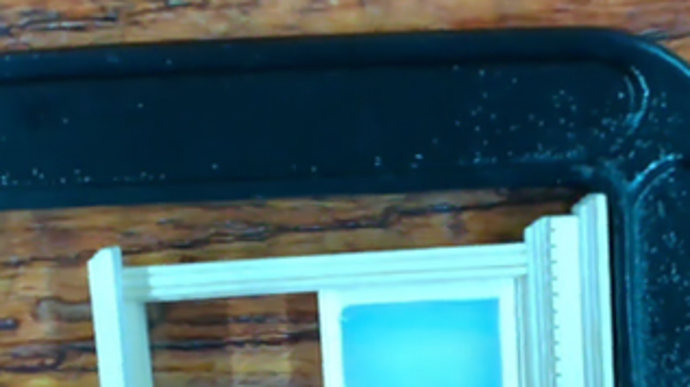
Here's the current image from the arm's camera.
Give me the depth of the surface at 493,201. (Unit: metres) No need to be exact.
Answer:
Approx. 0.30 metres
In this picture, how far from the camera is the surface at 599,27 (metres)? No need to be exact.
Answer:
Approx. 0.28 metres
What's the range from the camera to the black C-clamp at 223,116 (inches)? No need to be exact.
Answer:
Approx. 11 inches
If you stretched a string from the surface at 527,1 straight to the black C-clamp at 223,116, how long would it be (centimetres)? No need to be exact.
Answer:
Approx. 10 centimetres
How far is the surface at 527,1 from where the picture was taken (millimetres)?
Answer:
Approx. 296 millimetres
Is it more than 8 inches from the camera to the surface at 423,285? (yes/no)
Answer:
Yes
